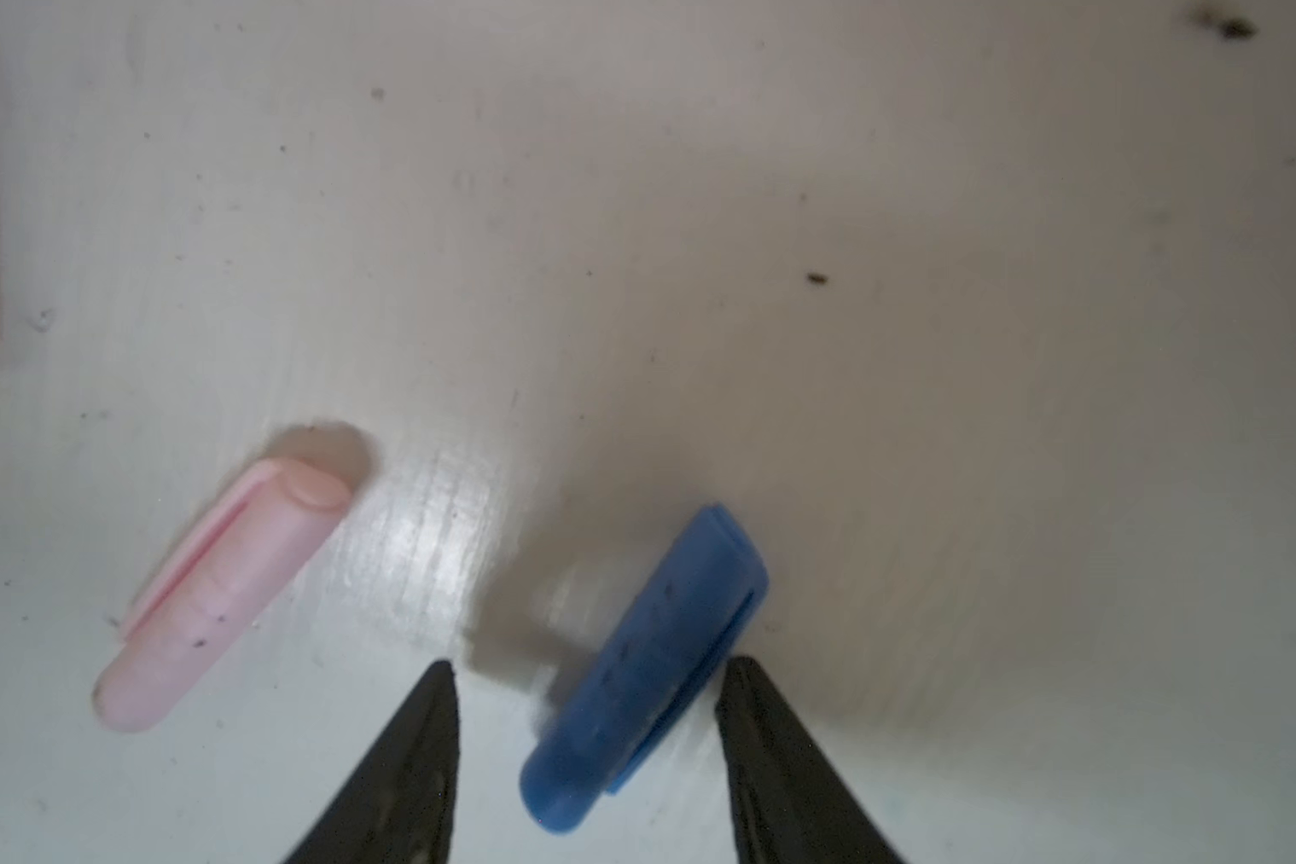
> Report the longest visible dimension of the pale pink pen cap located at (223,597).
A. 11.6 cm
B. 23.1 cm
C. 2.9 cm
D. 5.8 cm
D
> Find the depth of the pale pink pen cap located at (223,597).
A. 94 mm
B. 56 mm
A
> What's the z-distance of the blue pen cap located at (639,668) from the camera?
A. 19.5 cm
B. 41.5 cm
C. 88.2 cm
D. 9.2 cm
D
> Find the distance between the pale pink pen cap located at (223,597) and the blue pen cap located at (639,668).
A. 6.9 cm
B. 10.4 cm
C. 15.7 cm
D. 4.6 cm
A
